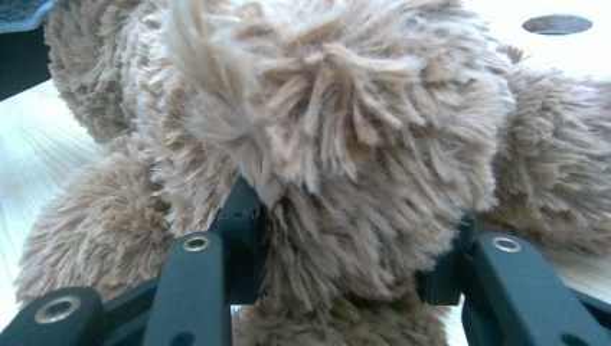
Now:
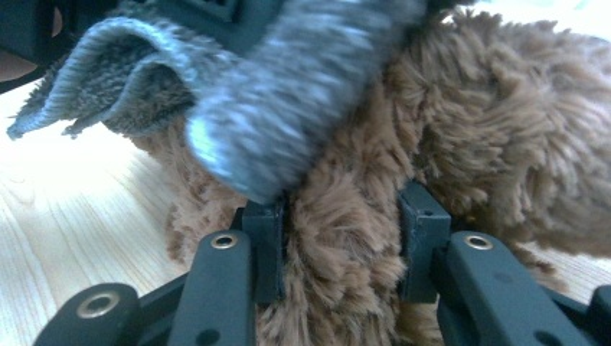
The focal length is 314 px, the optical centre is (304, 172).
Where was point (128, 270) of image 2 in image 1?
hidden
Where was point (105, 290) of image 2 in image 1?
on the gripper
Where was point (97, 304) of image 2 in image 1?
on the gripper
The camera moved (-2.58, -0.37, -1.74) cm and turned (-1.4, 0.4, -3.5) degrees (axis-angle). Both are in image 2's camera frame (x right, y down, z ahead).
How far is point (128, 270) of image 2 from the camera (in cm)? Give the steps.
Match in image 1: hidden, so can't triangulate
Estimated depth ≈ 18.2 cm
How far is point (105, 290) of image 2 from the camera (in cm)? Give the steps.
Match in image 1: it moves with the camera, so can't triangulate
Estimated depth ≈ 5.7 cm
